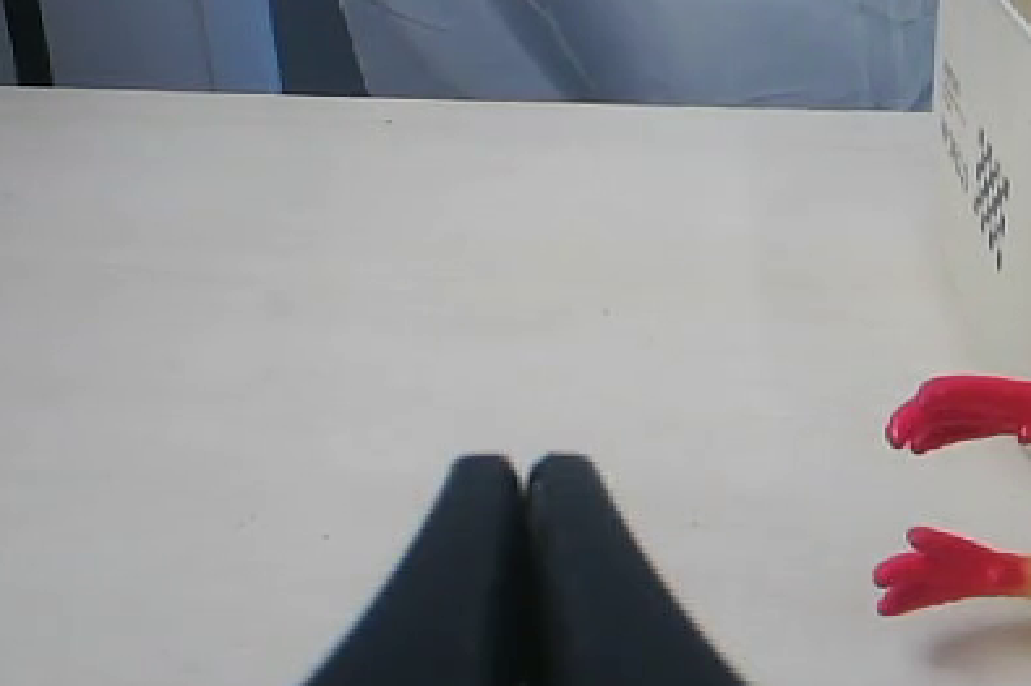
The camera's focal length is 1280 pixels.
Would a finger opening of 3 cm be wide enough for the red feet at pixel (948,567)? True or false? True
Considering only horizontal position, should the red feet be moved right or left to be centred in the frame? Left
